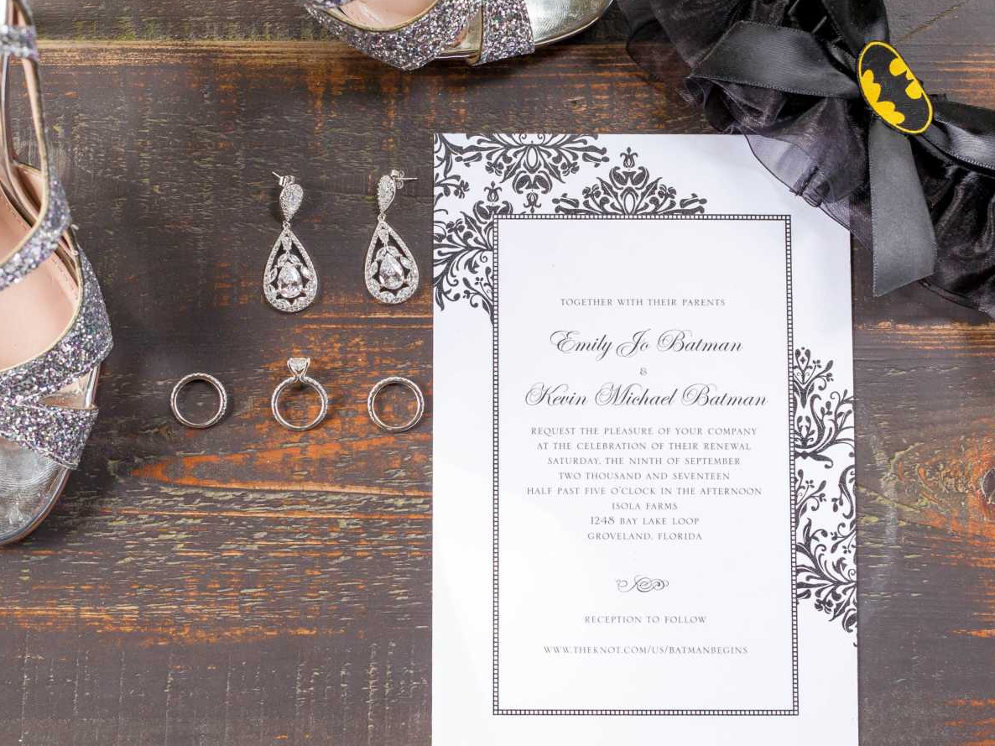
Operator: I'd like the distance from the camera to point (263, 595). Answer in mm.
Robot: 403 mm
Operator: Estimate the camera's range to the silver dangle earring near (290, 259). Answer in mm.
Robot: 405 mm
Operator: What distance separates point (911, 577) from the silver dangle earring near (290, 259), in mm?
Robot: 234 mm
